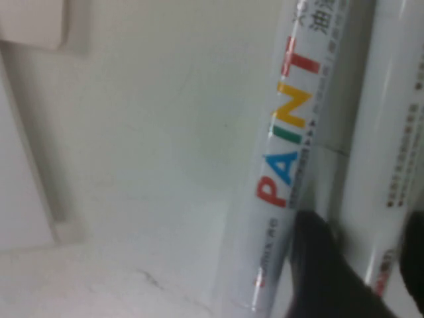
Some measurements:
[request] Estimate how far from the lens pixel (95, 195) is. Use centimeters.
[reply] 12.6 centimetres.
[request] Estimate the camera's range to the pen located at (391, 159). Use centimeters.
[reply] 9.7 centimetres.
[request] How much distance separates the camera from pixel (69, 28)? Use centimeters.
[reply] 10.9 centimetres.
[request] please estimate depth for pixel (148, 201)
Use centimeters.
[reply] 12.6 centimetres.
[request] Estimate how far from the lens pixel (225, 167) is. Use centimeters.
[reply] 12.0 centimetres.
[request] depth from camera for pixel (255, 134)
Use centimeters.
[reply] 11.5 centimetres.
[request] What depth does the camera see pixel (127, 101) at? Use centimeters.
[reply] 11.5 centimetres.
